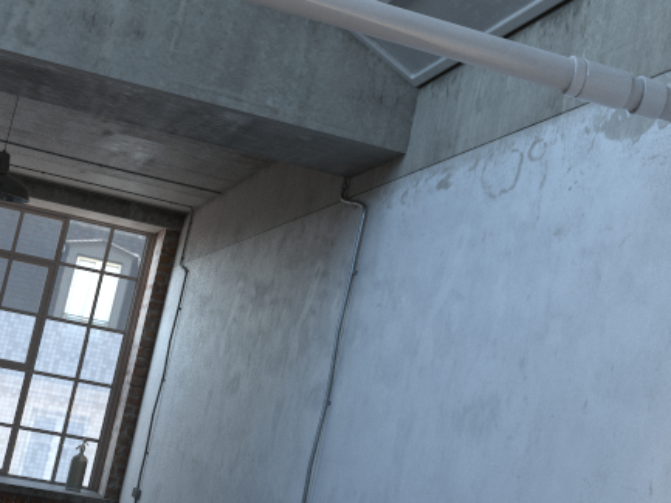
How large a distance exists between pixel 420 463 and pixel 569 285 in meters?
1.38

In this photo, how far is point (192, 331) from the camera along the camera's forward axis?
1246 centimetres

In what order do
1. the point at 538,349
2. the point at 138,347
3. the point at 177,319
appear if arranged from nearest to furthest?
the point at 538,349, the point at 177,319, the point at 138,347

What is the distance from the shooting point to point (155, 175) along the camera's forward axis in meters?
12.7

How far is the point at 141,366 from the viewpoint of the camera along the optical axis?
14.8 m

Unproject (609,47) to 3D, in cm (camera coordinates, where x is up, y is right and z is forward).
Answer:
(71, 95, 468)

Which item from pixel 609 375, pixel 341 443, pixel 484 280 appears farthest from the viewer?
pixel 341 443

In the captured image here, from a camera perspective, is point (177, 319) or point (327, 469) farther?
point (177, 319)

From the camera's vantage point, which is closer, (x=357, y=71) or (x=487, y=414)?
(x=487, y=414)

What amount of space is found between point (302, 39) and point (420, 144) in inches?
31.2

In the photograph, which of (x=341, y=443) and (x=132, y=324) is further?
(x=132, y=324)

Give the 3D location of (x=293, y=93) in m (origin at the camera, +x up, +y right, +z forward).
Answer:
(0.78, -0.20, 6.81)

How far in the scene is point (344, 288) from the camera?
752cm

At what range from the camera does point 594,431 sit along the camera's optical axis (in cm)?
414

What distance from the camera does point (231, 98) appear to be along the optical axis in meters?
6.73

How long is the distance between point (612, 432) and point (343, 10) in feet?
4.86

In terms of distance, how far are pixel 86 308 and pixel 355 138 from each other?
917 cm

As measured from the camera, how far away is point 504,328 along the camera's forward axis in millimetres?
5059

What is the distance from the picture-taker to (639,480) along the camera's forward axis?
3.79 meters

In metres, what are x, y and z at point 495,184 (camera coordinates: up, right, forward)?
(0.27, 0.64, 5.52)

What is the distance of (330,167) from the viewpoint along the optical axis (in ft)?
25.5

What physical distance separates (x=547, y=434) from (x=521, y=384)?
34 centimetres

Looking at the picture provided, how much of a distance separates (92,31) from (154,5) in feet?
1.05
